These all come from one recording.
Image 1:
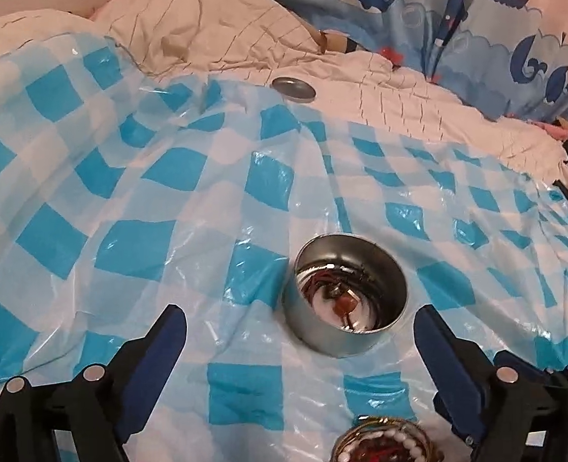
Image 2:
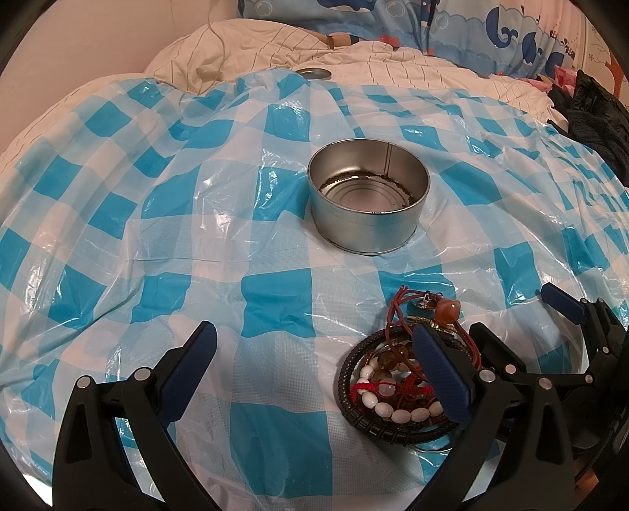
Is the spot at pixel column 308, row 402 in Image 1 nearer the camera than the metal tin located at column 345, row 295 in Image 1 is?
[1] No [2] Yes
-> 2
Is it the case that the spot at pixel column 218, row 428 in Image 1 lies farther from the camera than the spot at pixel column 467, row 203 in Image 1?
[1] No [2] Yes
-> 1
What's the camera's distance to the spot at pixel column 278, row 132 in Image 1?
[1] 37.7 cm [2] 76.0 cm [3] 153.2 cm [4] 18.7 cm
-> 1
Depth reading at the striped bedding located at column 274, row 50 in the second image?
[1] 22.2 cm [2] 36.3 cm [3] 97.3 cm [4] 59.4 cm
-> 4
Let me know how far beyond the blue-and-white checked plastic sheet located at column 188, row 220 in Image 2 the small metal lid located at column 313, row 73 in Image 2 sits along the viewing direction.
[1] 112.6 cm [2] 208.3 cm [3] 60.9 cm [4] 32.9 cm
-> 4
